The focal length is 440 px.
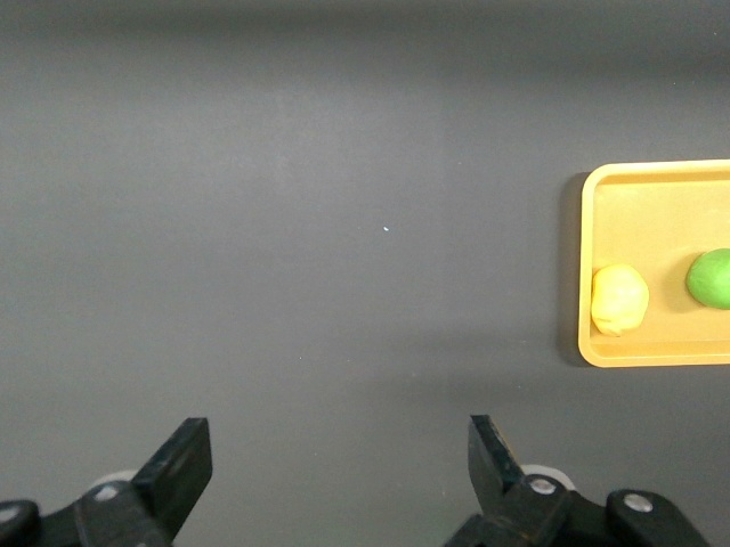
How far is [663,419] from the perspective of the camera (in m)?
0.619

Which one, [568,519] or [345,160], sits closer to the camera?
[568,519]

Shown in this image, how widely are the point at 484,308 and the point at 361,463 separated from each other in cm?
28.6

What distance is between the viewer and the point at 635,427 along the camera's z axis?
24.48 inches

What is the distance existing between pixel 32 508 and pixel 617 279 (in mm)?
594

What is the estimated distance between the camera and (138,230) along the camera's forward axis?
0.603 metres

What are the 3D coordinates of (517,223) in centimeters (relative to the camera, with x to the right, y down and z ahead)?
(19.8, -7.3, 58.9)

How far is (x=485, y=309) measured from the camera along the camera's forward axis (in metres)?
0.605

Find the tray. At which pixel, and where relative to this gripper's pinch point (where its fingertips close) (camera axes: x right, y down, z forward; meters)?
(639, 199), offset (0.368, -0.166, 0.415)

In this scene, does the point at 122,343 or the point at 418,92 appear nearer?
the point at 418,92

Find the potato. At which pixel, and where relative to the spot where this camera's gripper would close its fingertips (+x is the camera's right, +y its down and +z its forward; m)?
(619,300), offset (0.322, -0.035, 0.380)

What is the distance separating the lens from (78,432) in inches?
25.38

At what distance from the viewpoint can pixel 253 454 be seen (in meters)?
0.642

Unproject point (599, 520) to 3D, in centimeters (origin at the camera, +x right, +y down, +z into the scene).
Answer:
(5.2, 5.5, 9.9)

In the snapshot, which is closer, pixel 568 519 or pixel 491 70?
pixel 568 519

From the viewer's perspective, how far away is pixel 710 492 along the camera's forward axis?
0.631 metres

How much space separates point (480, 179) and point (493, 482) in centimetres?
51.2

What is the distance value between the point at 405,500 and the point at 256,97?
0.603 meters

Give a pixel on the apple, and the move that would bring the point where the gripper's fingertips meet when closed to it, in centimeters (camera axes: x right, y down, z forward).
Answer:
[711, 278], offset (44.2, -6.2, 38.8)

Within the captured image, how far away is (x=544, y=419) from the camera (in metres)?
0.624
